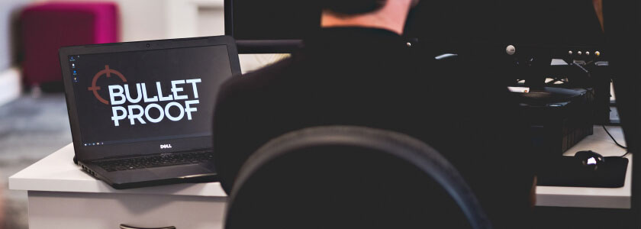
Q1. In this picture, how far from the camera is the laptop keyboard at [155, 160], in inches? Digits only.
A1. 87

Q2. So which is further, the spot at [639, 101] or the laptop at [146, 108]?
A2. laptop at [146, 108]

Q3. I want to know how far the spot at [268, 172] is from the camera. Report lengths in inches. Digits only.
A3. 60

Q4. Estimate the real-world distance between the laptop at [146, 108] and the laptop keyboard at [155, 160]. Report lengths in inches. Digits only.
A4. 5

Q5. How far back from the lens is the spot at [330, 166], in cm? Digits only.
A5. 151

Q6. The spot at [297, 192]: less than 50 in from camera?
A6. no

